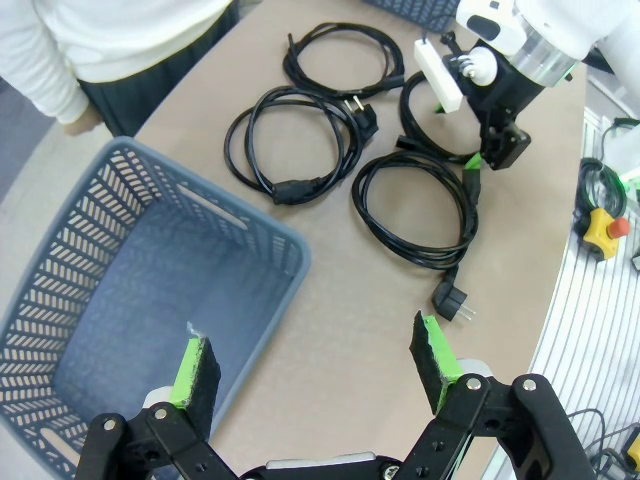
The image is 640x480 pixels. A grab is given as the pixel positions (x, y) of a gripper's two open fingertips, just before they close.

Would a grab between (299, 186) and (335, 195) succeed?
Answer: No

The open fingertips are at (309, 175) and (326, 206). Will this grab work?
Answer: Yes

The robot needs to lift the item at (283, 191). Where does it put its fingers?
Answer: [[316, 136], [322, 92]]

